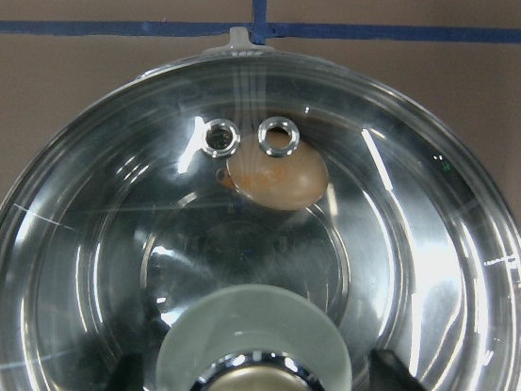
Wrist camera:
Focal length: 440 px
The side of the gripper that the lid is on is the left.
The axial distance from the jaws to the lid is 115 mm.
